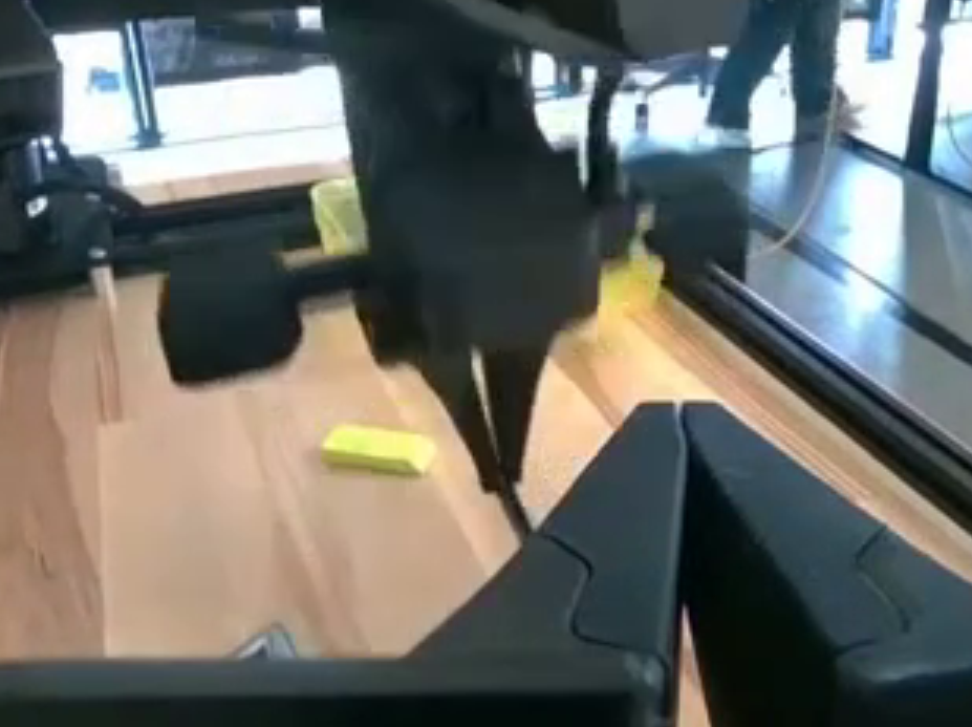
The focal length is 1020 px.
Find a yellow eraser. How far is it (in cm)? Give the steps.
Location: (372, 451)
Edges: (326, 443), (432, 458)
Apparent size = sqrt((432 - 326)**2 + (458 - 443)**2) = 107 px
Physical size ~ 4.9 cm
Distance from the camera = focal length * physical size / apparent size = 1020 * 4.9 / 107 = 46.7 cm
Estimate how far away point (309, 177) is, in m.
0.75
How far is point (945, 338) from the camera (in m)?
2.35
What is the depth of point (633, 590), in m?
0.07
